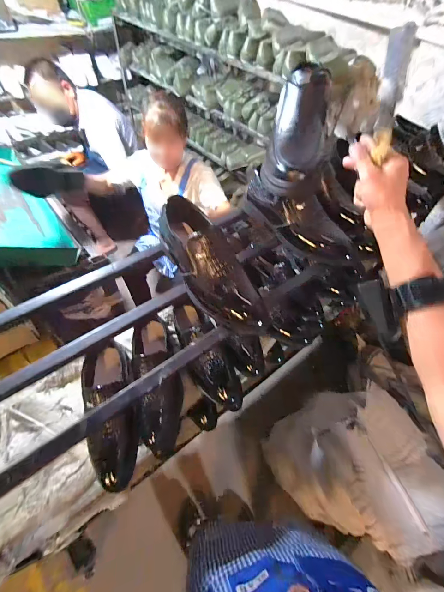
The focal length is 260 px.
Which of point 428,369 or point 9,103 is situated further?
point 9,103

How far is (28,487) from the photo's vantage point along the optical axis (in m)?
0.464

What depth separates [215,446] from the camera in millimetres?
1211

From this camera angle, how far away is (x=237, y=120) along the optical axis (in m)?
1.288

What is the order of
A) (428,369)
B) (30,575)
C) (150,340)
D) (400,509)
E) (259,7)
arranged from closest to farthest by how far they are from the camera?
(428,369), (150,340), (400,509), (30,575), (259,7)

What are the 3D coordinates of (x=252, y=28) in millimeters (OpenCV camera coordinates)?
(127, -1122, 1111)

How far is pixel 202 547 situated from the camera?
1.001m

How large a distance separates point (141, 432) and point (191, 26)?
1.634 meters

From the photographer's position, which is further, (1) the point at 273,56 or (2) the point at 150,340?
(1) the point at 273,56

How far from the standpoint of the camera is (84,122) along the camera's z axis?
137.4 cm

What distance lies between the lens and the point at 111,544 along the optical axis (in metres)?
0.984

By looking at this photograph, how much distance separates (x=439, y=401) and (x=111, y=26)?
2.299 m

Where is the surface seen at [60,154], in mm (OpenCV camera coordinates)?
(-1219, -1069, 1999)

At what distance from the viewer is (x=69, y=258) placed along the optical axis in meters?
0.942

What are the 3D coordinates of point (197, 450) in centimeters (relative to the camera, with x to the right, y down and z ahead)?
(-11.1, 70.2, 120.6)

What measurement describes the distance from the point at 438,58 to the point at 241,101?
75.3 cm

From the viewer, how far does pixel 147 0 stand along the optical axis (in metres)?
1.331

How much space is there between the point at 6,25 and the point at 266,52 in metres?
1.389

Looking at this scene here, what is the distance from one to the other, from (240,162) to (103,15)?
1185mm

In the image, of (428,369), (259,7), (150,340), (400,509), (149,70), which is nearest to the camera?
(428,369)

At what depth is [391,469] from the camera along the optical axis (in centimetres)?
78.3

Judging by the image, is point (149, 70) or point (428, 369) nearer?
point (428, 369)

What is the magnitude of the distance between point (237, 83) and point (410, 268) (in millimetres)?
1549
